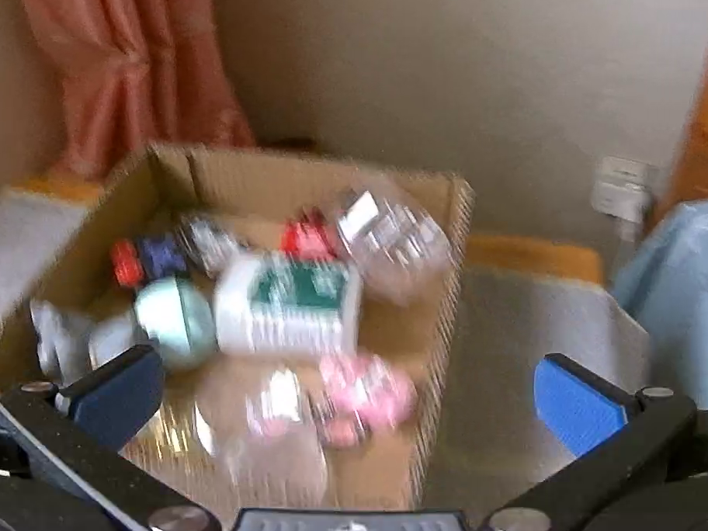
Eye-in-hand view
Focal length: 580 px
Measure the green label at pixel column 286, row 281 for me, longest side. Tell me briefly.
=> Looks like 5.3 cm.
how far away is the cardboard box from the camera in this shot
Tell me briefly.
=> Somewhere near 44.4 cm.
